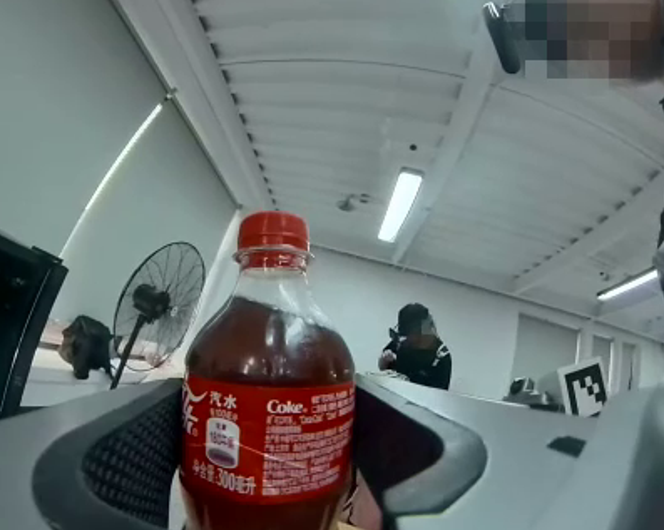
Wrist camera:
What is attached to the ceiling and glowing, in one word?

Lights

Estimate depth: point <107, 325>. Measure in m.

approximately 1.5 metres

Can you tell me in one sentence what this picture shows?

A bottle of Coke with a red cap and label stands between grey gripper jaws in a white room, with a fan and a person in dark clothing behind it.

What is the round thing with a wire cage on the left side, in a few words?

A black electric fan

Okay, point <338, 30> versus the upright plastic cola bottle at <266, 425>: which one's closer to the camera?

the upright plastic cola bottle at <266, 425>

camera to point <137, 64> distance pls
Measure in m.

approximately 1.2 metres

